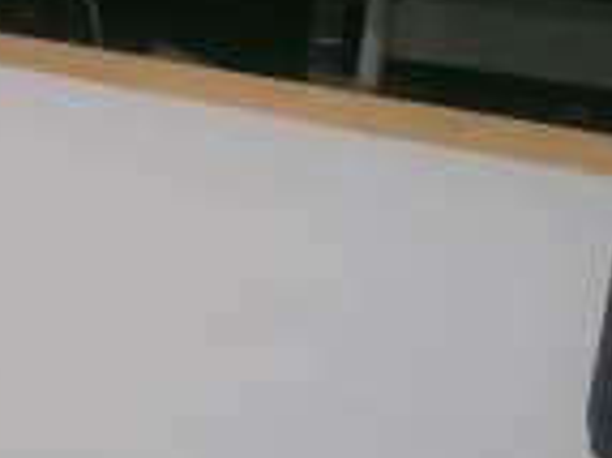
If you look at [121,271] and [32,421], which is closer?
[32,421]

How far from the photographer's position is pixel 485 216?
1.305ft

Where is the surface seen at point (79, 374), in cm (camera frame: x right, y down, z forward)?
(-6.9, 4.5, 27.8)

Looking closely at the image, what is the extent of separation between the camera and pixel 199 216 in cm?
37.2

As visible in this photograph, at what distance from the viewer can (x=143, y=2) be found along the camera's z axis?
7.012 ft

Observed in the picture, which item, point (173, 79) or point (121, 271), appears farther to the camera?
point (173, 79)

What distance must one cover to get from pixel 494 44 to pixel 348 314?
1562 millimetres

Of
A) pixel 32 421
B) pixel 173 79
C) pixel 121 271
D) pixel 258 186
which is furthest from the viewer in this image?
pixel 173 79

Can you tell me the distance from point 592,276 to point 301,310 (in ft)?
0.365

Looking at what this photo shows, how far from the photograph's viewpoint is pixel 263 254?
1.153ft

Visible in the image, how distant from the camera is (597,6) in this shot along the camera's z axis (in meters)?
1.774

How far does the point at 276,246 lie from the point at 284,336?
0.189 ft

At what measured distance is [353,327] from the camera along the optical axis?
1.046 ft

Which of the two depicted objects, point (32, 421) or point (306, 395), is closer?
point (32, 421)

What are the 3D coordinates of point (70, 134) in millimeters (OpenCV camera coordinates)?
(-110, -44, 426)

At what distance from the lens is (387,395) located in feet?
0.953

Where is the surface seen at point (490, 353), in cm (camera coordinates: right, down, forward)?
(5.5, 3.9, 31.6)

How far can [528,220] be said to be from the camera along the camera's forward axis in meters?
0.399

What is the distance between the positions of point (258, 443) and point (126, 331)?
63 mm

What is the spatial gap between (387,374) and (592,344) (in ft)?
0.236

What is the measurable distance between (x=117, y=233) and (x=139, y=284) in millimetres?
37

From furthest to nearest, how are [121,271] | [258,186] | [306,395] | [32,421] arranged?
[258,186], [121,271], [306,395], [32,421]

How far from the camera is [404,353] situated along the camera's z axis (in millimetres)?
310
